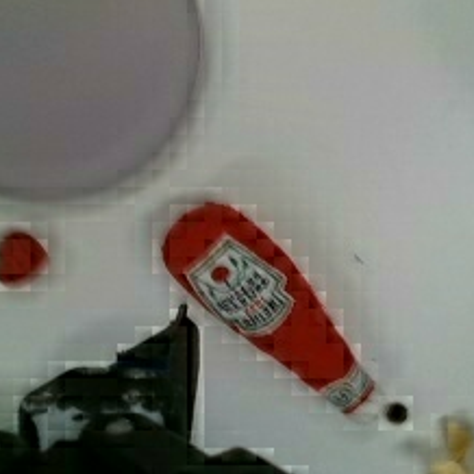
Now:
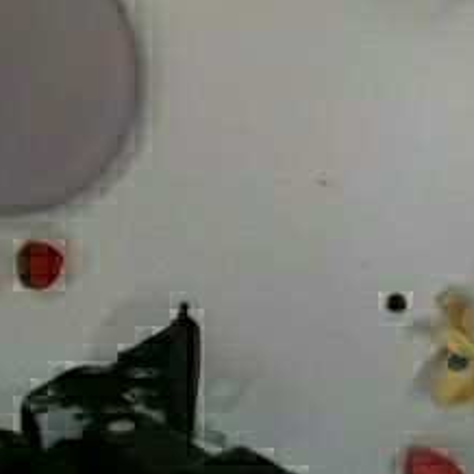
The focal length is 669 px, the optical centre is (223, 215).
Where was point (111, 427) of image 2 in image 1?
on the gripper
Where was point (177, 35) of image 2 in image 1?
out of view
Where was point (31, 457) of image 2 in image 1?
on the gripper
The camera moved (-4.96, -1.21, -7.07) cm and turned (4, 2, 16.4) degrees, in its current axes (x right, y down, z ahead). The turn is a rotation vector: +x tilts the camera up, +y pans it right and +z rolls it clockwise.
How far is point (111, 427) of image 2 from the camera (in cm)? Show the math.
In image 1: it moves with the camera, so can't triangulate
Estimated depth ≈ 10.1 cm
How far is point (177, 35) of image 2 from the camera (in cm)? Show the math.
In image 1: out of view, so can't triangulate
Estimated depth ≈ 56.4 cm
